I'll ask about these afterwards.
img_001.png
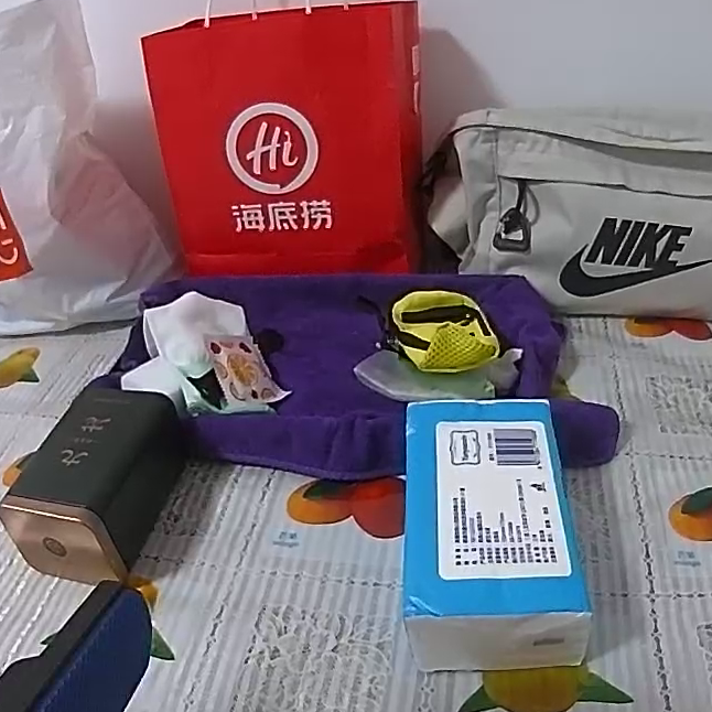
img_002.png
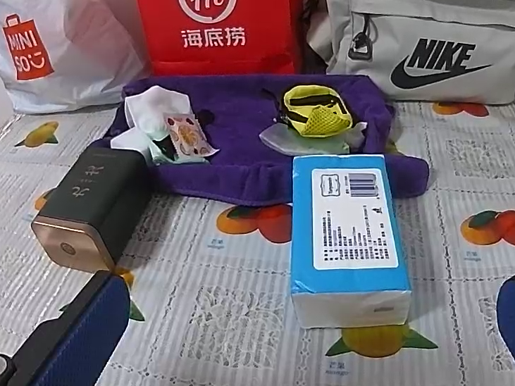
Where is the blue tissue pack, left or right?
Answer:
Right.
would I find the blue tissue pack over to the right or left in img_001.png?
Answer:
Right.
